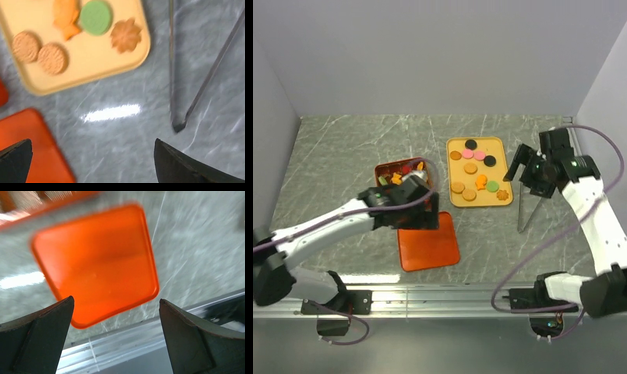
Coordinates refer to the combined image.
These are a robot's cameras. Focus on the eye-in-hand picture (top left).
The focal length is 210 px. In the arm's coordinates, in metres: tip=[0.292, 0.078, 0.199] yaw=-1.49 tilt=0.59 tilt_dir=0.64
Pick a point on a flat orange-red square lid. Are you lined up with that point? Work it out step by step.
Flat orange-red square lid: at (45, 163)
Going straight down, the gripper lands at: (140, 85)
Gap right in the image ≈ -0.179 m
Gap up in the image ≈ -0.173 m
Image right, in the arm's axes = (cos(yaw), sin(yaw)) = (cos(-1.49), sin(-1.49)) = (0.081, -0.997)
Image up, in the arm's axes = (-sin(yaw), cos(yaw)) = (0.997, 0.081)
Move = gap right × image right + gap up × image up = -0.179 × (0.081, -0.997) + (-0.173) × (0.997, 0.081) = (-0.187, 0.164) m
Target = tip + move = (0.292, 0.078) + (-0.187, 0.164) = (0.105, 0.242) m
Distance to move = √((-0.187)² + 0.164²) = 0.249 m
Lined up (within 0.02 m)? 0.249 ≥ 0.02, so no
